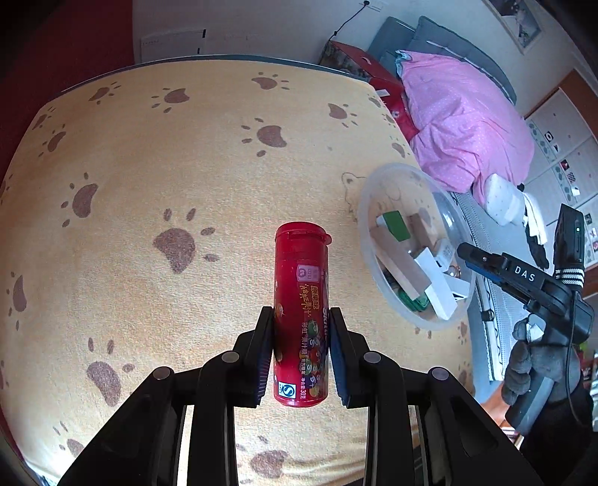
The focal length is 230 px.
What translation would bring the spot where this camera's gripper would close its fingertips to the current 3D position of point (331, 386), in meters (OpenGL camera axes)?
(0.031, -0.092, -0.063)

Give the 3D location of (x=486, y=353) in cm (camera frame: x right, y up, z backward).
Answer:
(93.4, -50.1, -78.9)

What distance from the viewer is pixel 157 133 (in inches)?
8.59

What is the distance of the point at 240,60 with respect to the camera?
309 millimetres

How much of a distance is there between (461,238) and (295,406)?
353 mm

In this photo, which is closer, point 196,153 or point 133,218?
point 133,218

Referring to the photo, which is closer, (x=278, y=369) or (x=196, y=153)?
(x=278, y=369)

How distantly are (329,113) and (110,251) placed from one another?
0.354m

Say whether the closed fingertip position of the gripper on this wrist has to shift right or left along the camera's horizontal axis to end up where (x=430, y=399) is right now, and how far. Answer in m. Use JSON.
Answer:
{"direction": "right", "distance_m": 0.044}

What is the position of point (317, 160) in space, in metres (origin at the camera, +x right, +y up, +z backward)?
(0.022, 0.119, -0.276)

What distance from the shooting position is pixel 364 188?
0.797 ft

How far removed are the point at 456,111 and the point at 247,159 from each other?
3.794ft

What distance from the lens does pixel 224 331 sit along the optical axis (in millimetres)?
187

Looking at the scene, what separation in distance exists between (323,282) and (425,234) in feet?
0.864

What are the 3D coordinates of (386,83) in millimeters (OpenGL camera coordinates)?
(463, 909, -921)

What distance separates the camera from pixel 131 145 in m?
0.203

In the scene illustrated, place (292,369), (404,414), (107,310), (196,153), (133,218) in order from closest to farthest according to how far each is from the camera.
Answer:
(404,414) < (292,369) < (107,310) < (133,218) < (196,153)

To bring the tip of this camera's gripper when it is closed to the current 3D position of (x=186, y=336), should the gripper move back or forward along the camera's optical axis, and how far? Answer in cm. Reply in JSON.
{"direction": "forward", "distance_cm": 4.5}

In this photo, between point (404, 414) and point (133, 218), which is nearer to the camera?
point (404, 414)

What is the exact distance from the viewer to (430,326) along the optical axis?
0.718 feet

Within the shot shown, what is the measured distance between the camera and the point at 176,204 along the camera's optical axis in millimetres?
205

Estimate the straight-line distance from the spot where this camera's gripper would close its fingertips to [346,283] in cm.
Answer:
11.9

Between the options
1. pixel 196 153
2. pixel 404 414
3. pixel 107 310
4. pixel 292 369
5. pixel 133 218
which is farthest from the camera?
pixel 196 153

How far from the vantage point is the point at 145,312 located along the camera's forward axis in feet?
0.552

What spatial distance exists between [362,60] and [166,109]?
127.6cm

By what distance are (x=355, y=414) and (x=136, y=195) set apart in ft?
1.075

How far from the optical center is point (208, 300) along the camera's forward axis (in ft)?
0.626
